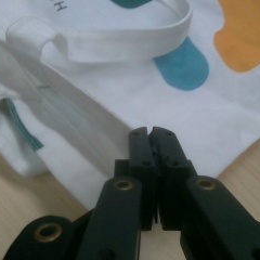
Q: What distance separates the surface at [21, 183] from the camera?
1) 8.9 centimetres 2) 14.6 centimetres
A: 2
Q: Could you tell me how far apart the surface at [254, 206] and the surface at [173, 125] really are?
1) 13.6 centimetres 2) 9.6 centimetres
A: 2
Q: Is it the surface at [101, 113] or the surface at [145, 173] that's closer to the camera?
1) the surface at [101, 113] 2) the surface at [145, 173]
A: 2
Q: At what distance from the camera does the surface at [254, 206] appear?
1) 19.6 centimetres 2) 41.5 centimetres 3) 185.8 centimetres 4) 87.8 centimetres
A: 1
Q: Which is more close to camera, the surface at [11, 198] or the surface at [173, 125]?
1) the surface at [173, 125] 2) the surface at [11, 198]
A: 2
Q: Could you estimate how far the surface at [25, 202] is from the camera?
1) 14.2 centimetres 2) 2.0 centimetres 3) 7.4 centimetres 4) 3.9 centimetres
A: 1
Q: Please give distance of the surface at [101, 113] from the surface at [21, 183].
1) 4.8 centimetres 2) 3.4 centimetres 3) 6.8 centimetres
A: 3
